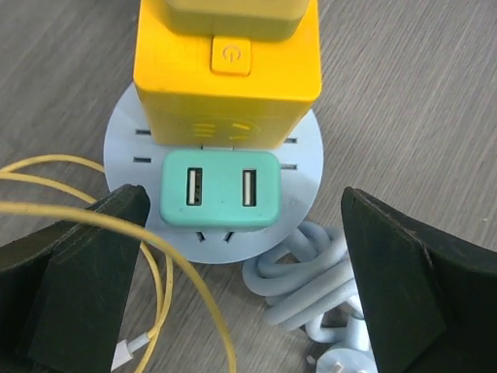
Input: If you cut out the plug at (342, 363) and the yellow cube at (223, 91) and pasted them in a row keeping their left-to-right order, which would be leftmost, the yellow cube at (223, 91) or the plug?
Output: the yellow cube
Input: Quick one: tapping the yellow cube at (223, 91) to move it farther from the plug. left or right side, as seen in the image?
Output: right
Input: A scan reads the image's pixels row by row starting from the top. Which does it reach first, the plug or the yellow cube at (223, 91)?
Output: the yellow cube
Input: Suppose a leash fixed at the camera lets a toy go as far as the yellow cube at (223, 91) at most. Could the toy get to the plug?
Output: no
Input: Judging sizes from this photo as if everything were the same distance away, would you overestimate or underestimate the size of the teal USB charger relative to the plug?
Output: overestimate
